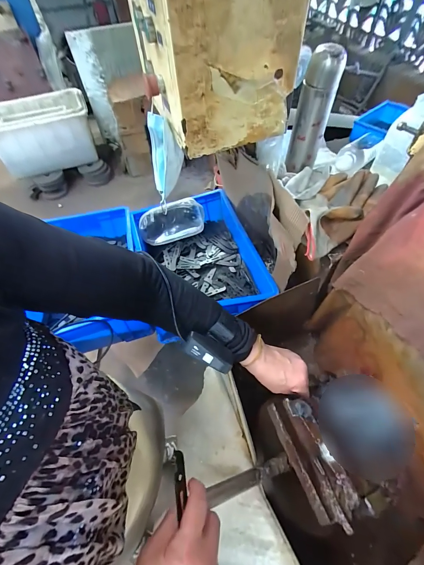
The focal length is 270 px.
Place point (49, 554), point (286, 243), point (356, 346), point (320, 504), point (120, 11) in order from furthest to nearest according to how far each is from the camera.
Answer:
point (120, 11), point (286, 243), point (356, 346), point (320, 504), point (49, 554)

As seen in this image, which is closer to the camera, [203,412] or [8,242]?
[8,242]

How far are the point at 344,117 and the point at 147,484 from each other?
3.619ft

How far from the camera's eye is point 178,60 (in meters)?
0.38

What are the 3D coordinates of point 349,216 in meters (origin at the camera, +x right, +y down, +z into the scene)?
(0.255, -0.123, 0.508)

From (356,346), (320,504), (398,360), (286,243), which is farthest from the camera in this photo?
(286,243)

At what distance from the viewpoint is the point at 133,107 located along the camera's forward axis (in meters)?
1.75

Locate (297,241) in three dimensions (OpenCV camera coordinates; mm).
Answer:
(161, -77, 513)

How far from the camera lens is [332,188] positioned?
551 millimetres

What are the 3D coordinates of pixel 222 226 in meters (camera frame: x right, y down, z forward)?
(0.035, -0.179, 0.877)

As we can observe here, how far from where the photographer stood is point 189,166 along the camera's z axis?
196.3 centimetres

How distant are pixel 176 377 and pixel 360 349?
967mm

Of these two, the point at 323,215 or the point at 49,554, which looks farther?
the point at 323,215

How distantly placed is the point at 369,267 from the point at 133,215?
654 millimetres

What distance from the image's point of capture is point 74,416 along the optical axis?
21.9 cm

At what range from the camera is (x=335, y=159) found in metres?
0.63

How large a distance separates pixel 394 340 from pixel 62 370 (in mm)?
424

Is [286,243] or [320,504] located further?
[286,243]

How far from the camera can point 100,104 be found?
1991mm

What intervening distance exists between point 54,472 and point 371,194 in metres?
0.60

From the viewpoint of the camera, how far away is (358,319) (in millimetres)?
457

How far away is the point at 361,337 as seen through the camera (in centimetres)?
46.4

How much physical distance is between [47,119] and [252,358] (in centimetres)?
214.0
